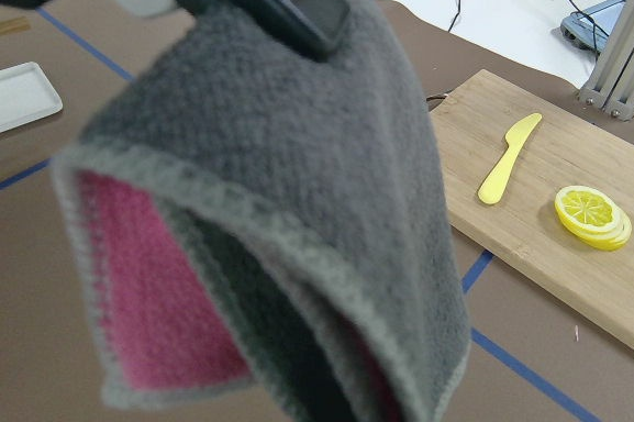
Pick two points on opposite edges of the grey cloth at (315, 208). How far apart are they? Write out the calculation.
True size ≈ 7.7 cm
Opposite edges: (223, 317), (419, 87)
Size in the image = √((419 − 223)² + (317 − 87)²) = 302 px
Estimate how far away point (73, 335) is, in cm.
39.5
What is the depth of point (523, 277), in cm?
46.1
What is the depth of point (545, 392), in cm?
38.7
